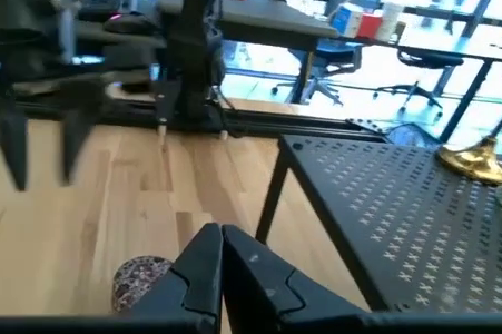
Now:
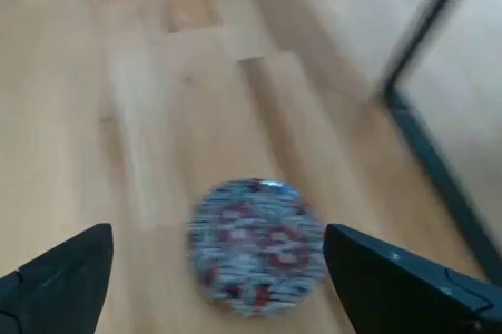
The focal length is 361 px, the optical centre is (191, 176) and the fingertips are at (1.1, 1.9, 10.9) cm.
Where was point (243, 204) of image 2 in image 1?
[149, 265]
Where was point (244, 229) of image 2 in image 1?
[145, 275]
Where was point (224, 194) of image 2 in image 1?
[142, 259]
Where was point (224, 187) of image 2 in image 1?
[143, 257]
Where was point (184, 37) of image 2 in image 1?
[149, 194]
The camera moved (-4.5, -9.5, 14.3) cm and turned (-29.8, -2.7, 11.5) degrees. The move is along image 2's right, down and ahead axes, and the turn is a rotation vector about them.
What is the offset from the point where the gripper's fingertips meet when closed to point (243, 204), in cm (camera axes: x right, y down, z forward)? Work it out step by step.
Same point in image 1: (149, 265)
Lens distortion: small
Corrected for the turn = (149, 265) rotated by (29.8, 2.7, -11.5) degrees = (166, 79)
Parallax in y = 79 - 204 = -125 px
Pixels from centre = 79 - 176 = -97 px
Depth = (focal length * move down - pixels from centre * move ahead) / parallax = (361 * (-9.5) - (-97) * 14.3) / (-125) = (-3429.5 - (-1387.1)) / (-125) = -2042.4 / (-125) = 16.3 cm
Right of the camera = (x - centre x) * depth / focal length = (243 - 191) * 16.3 / 361 = 2.3 cm
Down from the camera = (y - centre y) * depth / focal length = (204 - 176) * 16.3 / 361 = 1.3 cm
From the fingertips = (right, down, depth) - fingertips = (2.3, 1.3, 16.3) - (1.1, 1.9, 10.9) = (1.2, -0.6, 5.4) cm
Between the fingers? no
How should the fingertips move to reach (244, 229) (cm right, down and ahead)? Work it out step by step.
Same point in image 1: (145, 275)
Lens distortion: small
Corrected for the turn = (145, 275) rotated by (29.8, 2.7, -11.5) degrees = (164, 90)
Parallax in y = 90 - 229 = -139 px
Pixels from centre = 90 - 176 = -86 px
Depth = (focal length * move down - pixels from centre * move ahead) / parallax = (361 * (-9.5) - (-86) * 14.3) / (-139) = (-3429.5 - (-1229.8)) / (-139) = -2199.7 / (-139) = 15.8 cm
Right of the camera = (x - centre x) * depth / focal length = (244 - 191) * 15.8 / 361 = 2.3 cm
Down from the camera = (y - centre y) * depth / focal length = (229 - 176) * 15.8 / 361 = 2.3 cm
From the fingertips = (right, down, depth) - fingertips = (2.3, 2.3, 15.8) - (1.1, 1.9, 10.9) = (1.2, 0.4, 4.9) cm
Between the fingers? no
